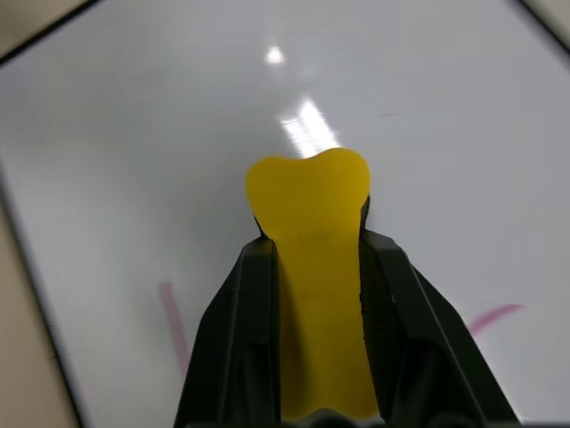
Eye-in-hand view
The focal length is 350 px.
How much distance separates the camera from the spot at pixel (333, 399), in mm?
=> 86
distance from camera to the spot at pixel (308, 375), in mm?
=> 86
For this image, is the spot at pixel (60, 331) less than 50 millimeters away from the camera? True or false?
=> False
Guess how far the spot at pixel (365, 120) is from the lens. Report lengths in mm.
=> 120
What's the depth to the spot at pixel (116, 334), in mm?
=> 119
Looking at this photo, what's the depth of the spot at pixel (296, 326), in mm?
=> 87
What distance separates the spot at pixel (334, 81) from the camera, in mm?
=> 123
